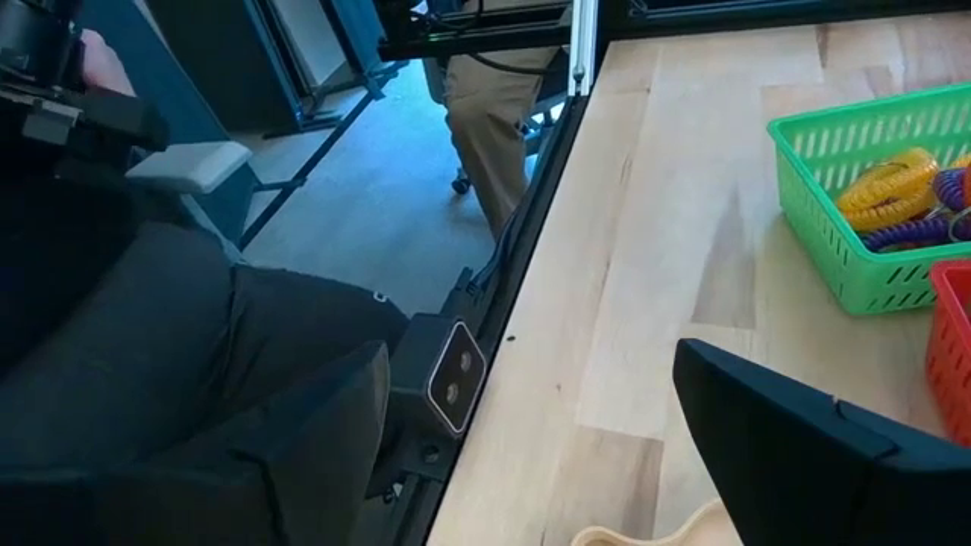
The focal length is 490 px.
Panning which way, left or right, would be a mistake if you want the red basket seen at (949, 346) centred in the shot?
Left
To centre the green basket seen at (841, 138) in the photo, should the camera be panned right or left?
Right
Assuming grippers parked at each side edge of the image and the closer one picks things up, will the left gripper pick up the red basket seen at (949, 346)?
No
